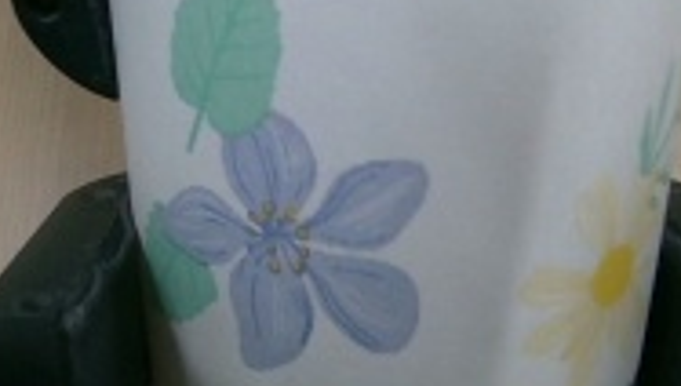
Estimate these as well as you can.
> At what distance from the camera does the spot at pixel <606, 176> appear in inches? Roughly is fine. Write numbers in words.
three inches
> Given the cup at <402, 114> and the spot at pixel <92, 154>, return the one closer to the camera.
the cup at <402, 114>
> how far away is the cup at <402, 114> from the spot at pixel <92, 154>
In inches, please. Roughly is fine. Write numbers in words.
seven inches
